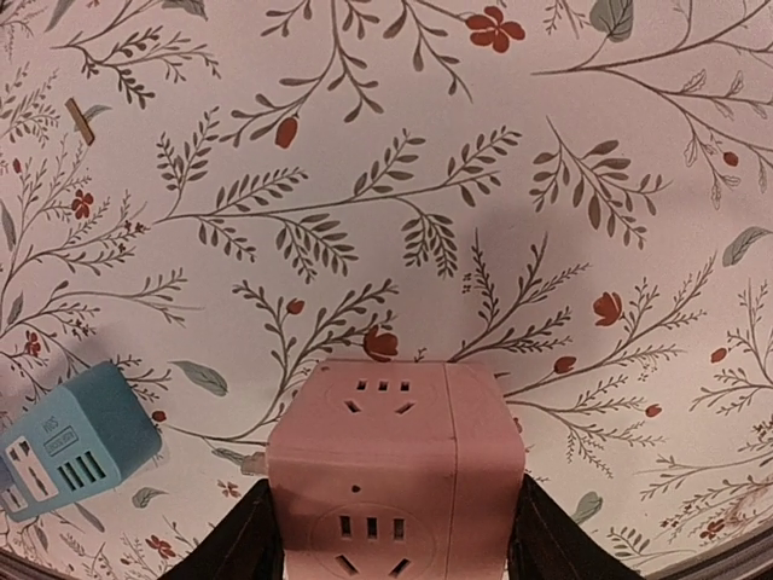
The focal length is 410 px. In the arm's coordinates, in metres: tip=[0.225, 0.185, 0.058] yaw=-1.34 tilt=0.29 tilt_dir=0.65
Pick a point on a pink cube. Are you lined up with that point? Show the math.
Pink cube: pixel (395, 459)
Spot straight below the gripper: (393, 499)
Offset right in the picture ≈ 0.002 m
Offset up in the picture ≈ 0.018 m
Picture right, in the arm's axes = (cos(yaw), sin(yaw)) = (cos(-1.34), sin(-1.34)) = (0.229, -0.973)
Picture up, in the arm's axes = (-sin(yaw), cos(yaw)) = (0.973, 0.229)
Move = offset right × picture right + offset up × picture up = 0.002 × (0.229, -0.973) + 0.018 × (0.973, 0.229) = (0.018, 0.002) m
Goal = tip + move = (0.225, 0.185) + (0.018, 0.002) = (0.243, 0.187) m
Length of the move = √(0.018² + 0.002²) = 0.018 m
Lined up (within 0.02 m)? 0.018 < 0.02, so yes
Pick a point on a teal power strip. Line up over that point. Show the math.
Teal power strip: pixel (87, 435)
Spot straight below the gripper: (393, 499)
Offset right in the picture ≈ -0.126 m
Offset up in the picture ≈ -0.011 m, after correcting for the viewing angle (in raw pixels, the point is above the landing spot)
Picture right, in the arm's axes = (cos(yaw), sin(yaw)) = (cos(-1.34), sin(-1.34)) = (0.229, -0.973)
Picture up, in the arm's axes = (-sin(yaw), cos(yaw)) = (0.973, 0.229)
Move = offset right × picture right + offset up × picture up = -0.126 × (0.229, -0.973) + (-0.011) × (0.973, 0.229) = (-0.040, 0.120) m
Goal = tip + move = (0.225, 0.185) + (-0.040, 0.120) = (0.185, 0.305) m
Length of the move = √((-0.040)² + 0.120²) = 0.126 m
Already lined up (within 0.02 m)? 0.126 ≥ 0.02, so no
